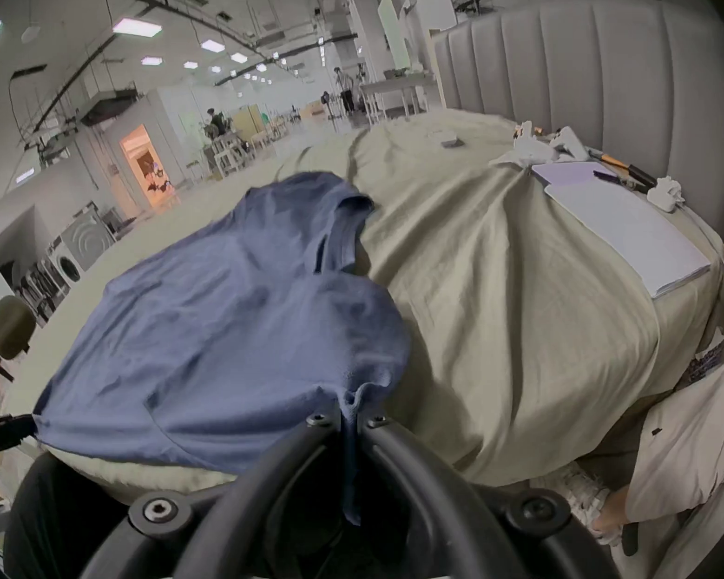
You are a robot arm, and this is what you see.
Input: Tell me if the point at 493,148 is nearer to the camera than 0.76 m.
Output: Yep.
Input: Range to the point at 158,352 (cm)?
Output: About 23.2 cm.
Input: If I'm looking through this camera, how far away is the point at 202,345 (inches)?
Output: About 8.7 in.
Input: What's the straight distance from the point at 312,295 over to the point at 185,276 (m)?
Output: About 0.301 m.
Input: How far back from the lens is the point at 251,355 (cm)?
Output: About 19.2 cm.
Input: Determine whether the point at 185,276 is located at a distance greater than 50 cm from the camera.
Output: Nope.
